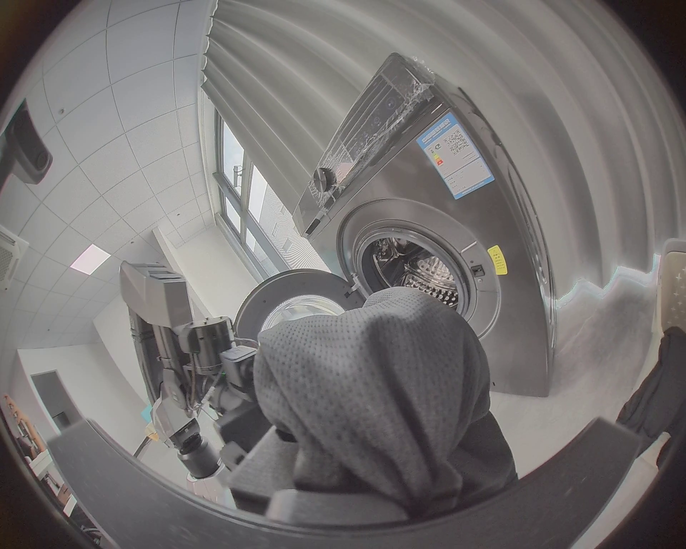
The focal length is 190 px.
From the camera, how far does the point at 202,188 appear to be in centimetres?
250.7

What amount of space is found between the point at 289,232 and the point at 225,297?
2.333m

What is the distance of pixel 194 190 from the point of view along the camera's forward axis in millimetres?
2413

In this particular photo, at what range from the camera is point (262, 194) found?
215.2 cm

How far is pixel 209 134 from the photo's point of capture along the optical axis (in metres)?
1.735

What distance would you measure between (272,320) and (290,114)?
1052 millimetres

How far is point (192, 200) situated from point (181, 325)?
3.631 m

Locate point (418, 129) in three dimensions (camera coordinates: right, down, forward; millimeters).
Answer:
(110, -212, 218)

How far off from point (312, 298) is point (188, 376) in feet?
1.331

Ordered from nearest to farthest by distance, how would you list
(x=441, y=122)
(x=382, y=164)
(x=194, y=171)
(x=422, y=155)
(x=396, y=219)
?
(x=441, y=122) < (x=422, y=155) < (x=382, y=164) < (x=396, y=219) < (x=194, y=171)

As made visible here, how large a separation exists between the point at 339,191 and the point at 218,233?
435.9 centimetres

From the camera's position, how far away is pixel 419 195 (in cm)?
28.9

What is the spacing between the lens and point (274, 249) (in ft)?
9.141

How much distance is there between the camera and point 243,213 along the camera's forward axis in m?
2.666

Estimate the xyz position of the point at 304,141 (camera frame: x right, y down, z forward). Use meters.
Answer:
(-0.212, -0.726, 0.869)

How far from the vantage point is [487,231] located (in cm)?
23.9

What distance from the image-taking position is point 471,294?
334mm

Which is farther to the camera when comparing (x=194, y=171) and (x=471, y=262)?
(x=194, y=171)

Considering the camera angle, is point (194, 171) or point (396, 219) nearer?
point (396, 219)

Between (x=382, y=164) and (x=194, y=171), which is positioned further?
(x=194, y=171)

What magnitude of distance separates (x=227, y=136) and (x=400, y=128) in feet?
8.602

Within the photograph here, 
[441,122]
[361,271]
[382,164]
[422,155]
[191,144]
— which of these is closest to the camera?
[441,122]

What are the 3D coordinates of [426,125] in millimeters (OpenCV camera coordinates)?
(118, -212, 207)
